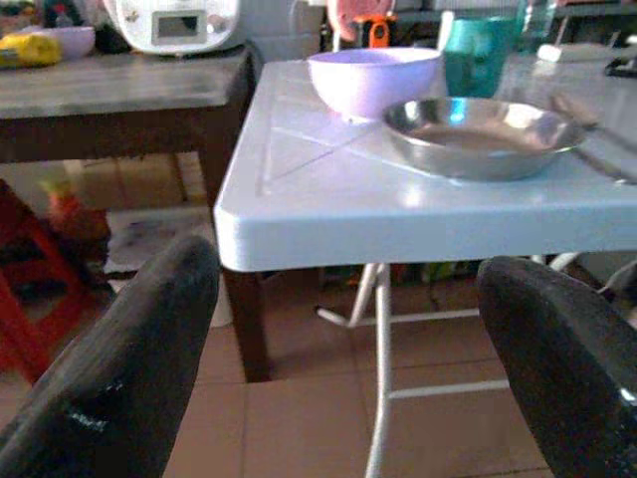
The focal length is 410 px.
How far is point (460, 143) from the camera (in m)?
0.36
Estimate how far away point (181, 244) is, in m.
0.09
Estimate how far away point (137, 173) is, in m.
1.13
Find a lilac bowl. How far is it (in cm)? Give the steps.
Location: (359, 84)
Opposite edges: (313, 86), (432, 82)
Size in pixels = sqrt((432 - 313)**2 + (86 - 82)**2) = 119 px
True size ~ 12.5 cm
Distance = focal length * true size / size in pixels = 410 * 12.5 / 119 = 43.1 cm
